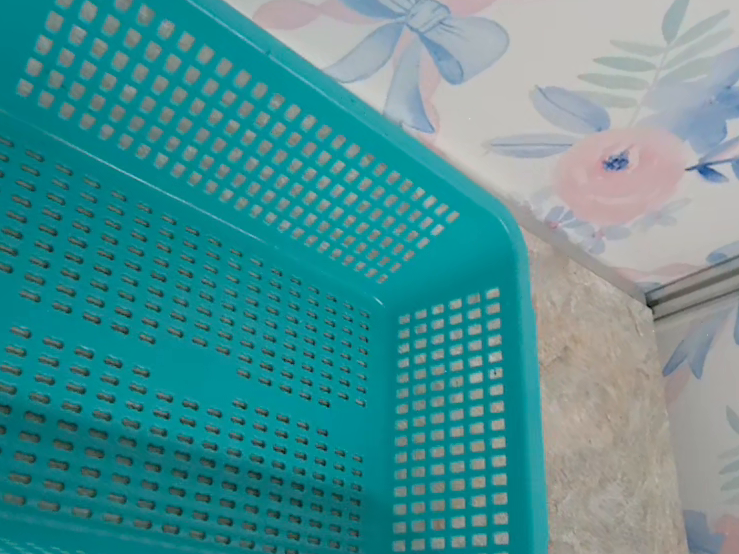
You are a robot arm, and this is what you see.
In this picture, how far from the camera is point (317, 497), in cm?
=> approximately 39.0 cm
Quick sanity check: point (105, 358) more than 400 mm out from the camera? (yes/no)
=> no
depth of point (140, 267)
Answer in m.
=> approximately 0.365 m
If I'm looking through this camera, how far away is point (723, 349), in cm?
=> approximately 79.7 cm
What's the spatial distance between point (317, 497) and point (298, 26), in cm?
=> approximately 32.8 cm
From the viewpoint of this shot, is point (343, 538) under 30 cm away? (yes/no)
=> no
